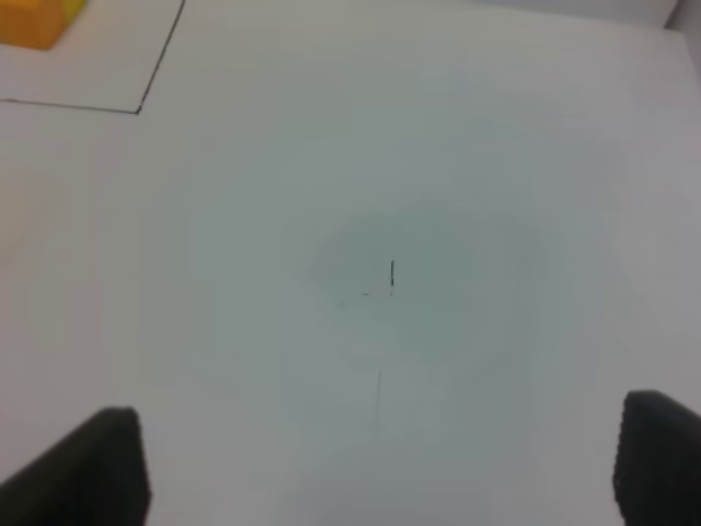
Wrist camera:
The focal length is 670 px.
<question>What is the depth value of point (506, 194)?
(A) 2988 millimetres
(B) 514 millimetres
(C) 1662 millimetres
(D) 925 millimetres</question>
<answer>(B) 514 millimetres</answer>
<question>Looking from the camera, how much further away is point (92, 84) than point (652, 467)?
(A) 212 millimetres
(B) 433 millimetres
(C) 885 millimetres
(D) 1808 millimetres</question>
<answer>(B) 433 millimetres</answer>
<question>Would you say point (108, 64) lies more than 1000 millimetres from where the camera is?
(A) Yes
(B) No</question>
<answer>(B) No</answer>
<question>Could you estimate how much farther point (47, 107) is from the camera than point (420, 436)?
(A) 241 millimetres
(B) 137 millimetres
(C) 77 millimetres</question>
<answer>(B) 137 millimetres</answer>
<question>Looking at this photo, what's the depth of point (29, 107)?
(A) 516 millimetres
(B) 1112 millimetres</question>
<answer>(A) 516 millimetres</answer>
